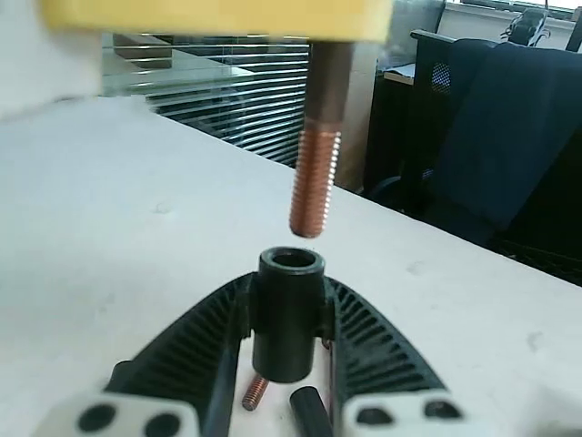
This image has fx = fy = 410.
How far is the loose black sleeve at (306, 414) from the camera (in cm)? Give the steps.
Real size: about 1.8 cm
Endpoints: (295, 418), (325, 409)
Size in pixels = sqrt((325 - 295)^2 + (418 - 409)^2) = 31 px
Distance from the camera = focal length * real size / size in pixels = 410 * 1.8 / 31 = 23.8 cm
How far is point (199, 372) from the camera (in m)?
0.087
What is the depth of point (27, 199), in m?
0.389
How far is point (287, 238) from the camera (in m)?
0.406
